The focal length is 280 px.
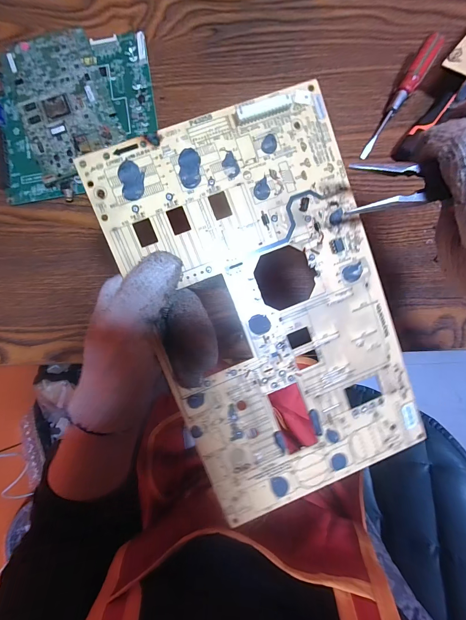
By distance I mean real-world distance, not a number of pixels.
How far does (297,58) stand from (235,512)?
485 millimetres

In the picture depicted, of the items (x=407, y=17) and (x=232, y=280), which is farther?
(x=407, y=17)

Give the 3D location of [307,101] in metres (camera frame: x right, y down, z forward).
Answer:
(0.049, -0.137, 0.207)

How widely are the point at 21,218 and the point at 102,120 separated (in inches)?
5.72

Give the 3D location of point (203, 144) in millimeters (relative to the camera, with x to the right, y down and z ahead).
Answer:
(-20, -106, 195)

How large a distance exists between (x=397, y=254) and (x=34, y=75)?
0.457 metres

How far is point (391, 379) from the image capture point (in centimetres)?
22.0

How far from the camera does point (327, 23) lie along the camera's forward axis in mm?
374

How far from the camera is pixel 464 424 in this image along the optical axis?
103.1 cm

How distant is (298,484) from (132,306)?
0.180 m

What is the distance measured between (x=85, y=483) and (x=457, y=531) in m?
0.538

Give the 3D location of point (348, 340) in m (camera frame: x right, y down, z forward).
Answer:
(0.085, 0.024, 0.213)

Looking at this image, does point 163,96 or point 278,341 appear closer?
point 278,341

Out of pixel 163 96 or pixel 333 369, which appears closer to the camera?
pixel 333 369

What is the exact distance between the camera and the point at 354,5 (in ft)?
1.230

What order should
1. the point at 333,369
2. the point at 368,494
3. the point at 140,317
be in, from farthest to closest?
the point at 368,494 → the point at 333,369 → the point at 140,317

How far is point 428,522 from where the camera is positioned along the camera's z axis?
44.4 centimetres

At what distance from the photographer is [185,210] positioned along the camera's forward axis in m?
0.193

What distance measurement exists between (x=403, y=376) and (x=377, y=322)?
0.158 ft

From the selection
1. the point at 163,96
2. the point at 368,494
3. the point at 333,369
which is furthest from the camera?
the point at 368,494

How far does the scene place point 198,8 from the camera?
1.239 feet

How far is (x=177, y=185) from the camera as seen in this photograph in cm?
19.2

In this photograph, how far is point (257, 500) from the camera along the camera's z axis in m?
0.203
